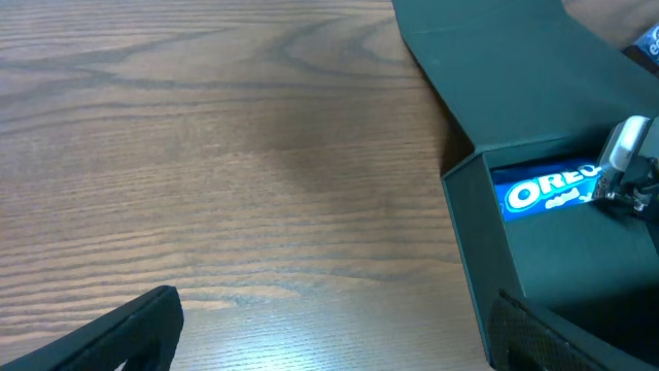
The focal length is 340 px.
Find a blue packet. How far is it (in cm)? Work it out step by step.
Location: (536, 189)
Edge pixels: (544, 164), (553, 208)
Apparent span = √((553 − 544)² + (208 − 164)²) = 45 px
Real span ≈ 4.2 cm
Depth = focal length × real span ÷ apparent span = 340 × 4.2 ÷ 45 = 31.7 cm
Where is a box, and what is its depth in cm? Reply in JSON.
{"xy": [539, 87], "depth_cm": 31.2}
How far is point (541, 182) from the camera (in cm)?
29.4
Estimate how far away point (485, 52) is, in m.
0.354
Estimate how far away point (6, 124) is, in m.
0.336
